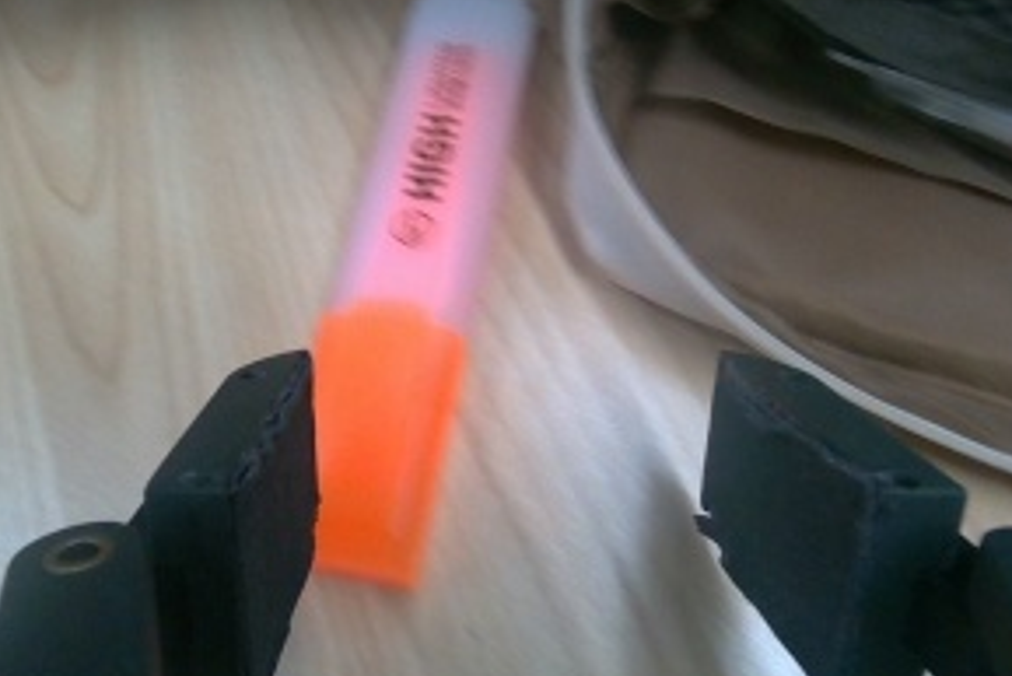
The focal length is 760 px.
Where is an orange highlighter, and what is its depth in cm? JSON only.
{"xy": [414, 278], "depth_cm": 12.4}
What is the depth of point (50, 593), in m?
0.060
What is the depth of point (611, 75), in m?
0.141
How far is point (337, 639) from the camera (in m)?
0.113
